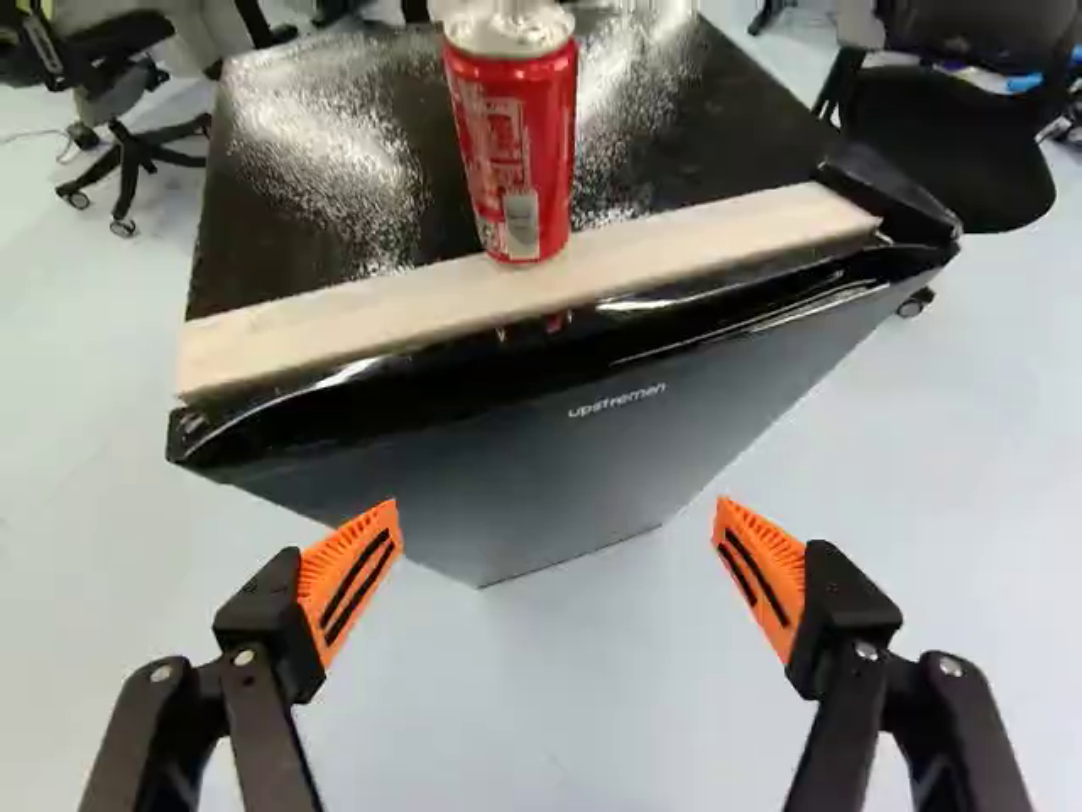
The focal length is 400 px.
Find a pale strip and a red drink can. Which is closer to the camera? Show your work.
Pale strip: pixel (457, 296), depth ≈ 22.8 cm
Red drink can: pixel (509, 60), depth ≈ 15.3 cm
Depths: 15.3 < 22.8
Closer: red drink can
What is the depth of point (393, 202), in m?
0.26
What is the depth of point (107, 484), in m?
1.00
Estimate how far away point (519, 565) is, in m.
0.77
